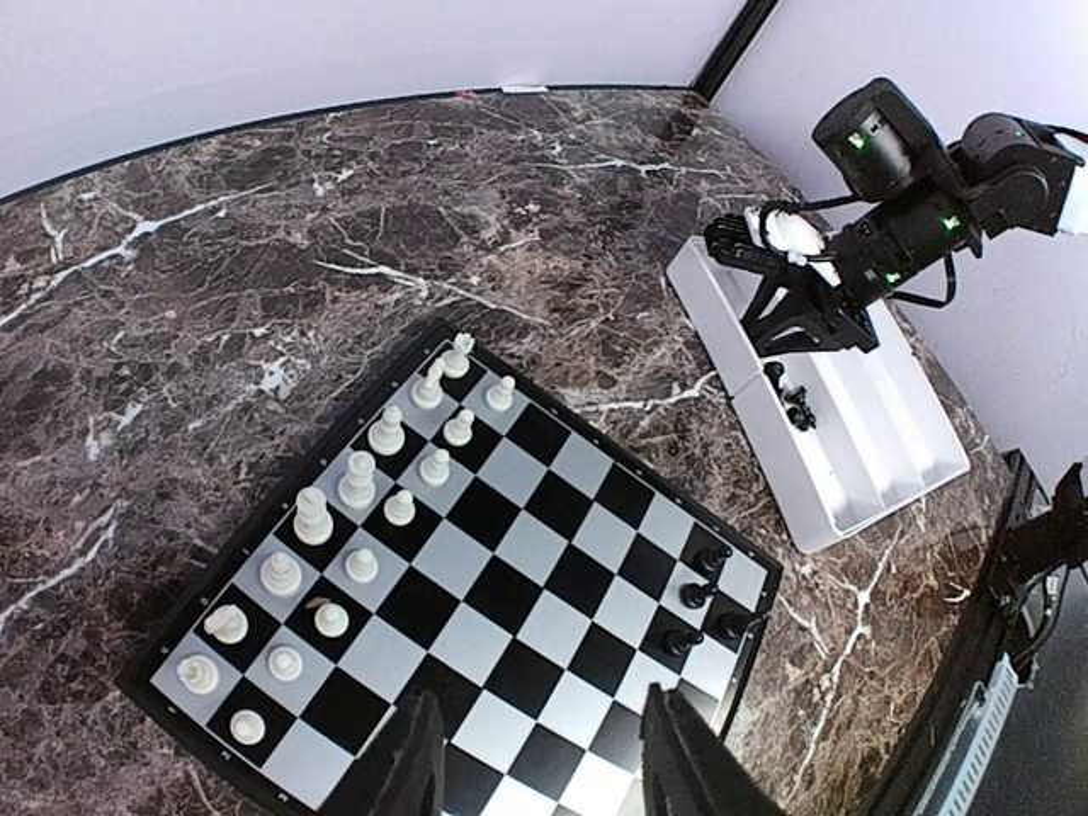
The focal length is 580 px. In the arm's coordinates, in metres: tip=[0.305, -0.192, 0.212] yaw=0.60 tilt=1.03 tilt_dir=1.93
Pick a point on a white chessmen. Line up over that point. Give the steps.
White chessmen: pixel (386, 434)
Going straight down, the gripper lands at: (394, 727)
Gap right in the picture: about -0.019 m
Gap up in the picture: about 0.146 m
Picture right, in the arm's axes = (cos(yaw), sin(yaw)) = (cos(0.60), sin(0.60)) = (0.825, 0.565)
Picture up, in the arm's axes = (-sin(yaw), cos(yaw)) = (-0.565, 0.825)
Move = gap right * picture right + gap up * picture up = -0.019 * (0.825, 0.565) + 0.146 * (-0.565, 0.825) = (-0.098, 0.110) m
Goal = tip + move = (0.305, -0.192) + (-0.098, 0.110) = (0.207, -0.082) m
Distance to move = sqrt((-0.098)^2 + 0.110^2) = 0.147 m
Lined up before the move (within 0.02 m)? 0.147 >= 0.02, so no
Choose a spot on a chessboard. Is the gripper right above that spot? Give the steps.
Chessboard: pixel (519, 573)
Going straight down, the gripper lands at: (394, 727)
Gap right in the picture: about 0.058 m
Gap up in the picture: about 0.084 m
Picture right, in the arm's axes = (cos(yaw), sin(yaw)) = (cos(0.60), sin(0.60)) = (0.825, 0.565)
Picture up, in the arm's axes = (-sin(yaw), cos(yaw)) = (-0.565, 0.825)
Move = gap right * picture right + gap up * picture up = 0.058 * (0.825, 0.565) + 0.084 * (-0.565, 0.825) = (0.000, 0.102) m
Goal = tip + move = (0.305, -0.192) + (0.000, 0.102) = (0.305, -0.090) m
Distance to move = sqrt(0.000^2 + 0.102^2) = 0.102 m
Lined up (within 0.02 m)? 0.102 >= 0.02, so no
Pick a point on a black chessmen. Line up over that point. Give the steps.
Black chessmen: pixel (677, 641)
Going straight down, the gripper lands at: (394, 727)
Gap right in the picture: about 0.149 m
Gap up in the picture: about 0.047 m
Picture right, in the arm's axes = (cos(yaw), sin(yaw)) = (cos(0.60), sin(0.60)) = (0.825, 0.565)
Picture up, in the arm's axes = (-sin(yaw), cos(yaw)) = (-0.565, 0.825)
Move = gap right * picture right + gap up * picture up = 0.149 * (0.825, 0.565) + 0.047 * (-0.565, 0.825) = (0.096, 0.123) m
Goal = tip + move = (0.305, -0.192) + (0.096, 0.123) = (0.401, -0.069) m
Distance to move = sqrt(0.096^2 + 0.123^2) = 0.156 m
Lined up before the move (within 0.02 m)? 0.156 >= 0.02, so no
